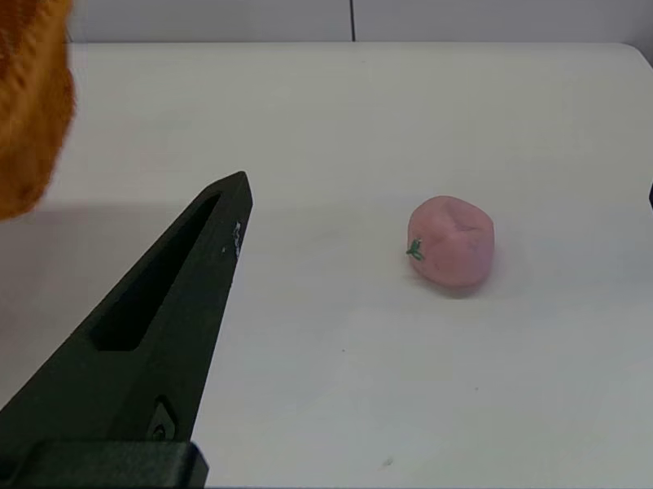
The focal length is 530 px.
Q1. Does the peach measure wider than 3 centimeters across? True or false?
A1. True.

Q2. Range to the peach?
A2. 30.7 centimeters.

